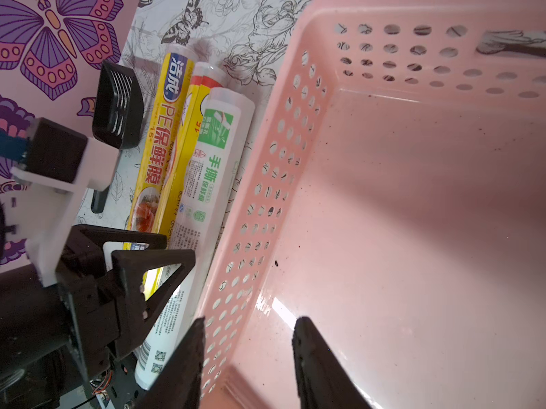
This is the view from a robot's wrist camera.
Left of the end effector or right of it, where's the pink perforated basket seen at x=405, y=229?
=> Right.
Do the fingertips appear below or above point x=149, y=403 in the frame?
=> Above.
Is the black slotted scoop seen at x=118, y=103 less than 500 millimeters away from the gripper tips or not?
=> Yes.
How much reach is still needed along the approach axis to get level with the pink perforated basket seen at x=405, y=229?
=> 0.086 meters.
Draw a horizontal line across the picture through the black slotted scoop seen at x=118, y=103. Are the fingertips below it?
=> Yes.
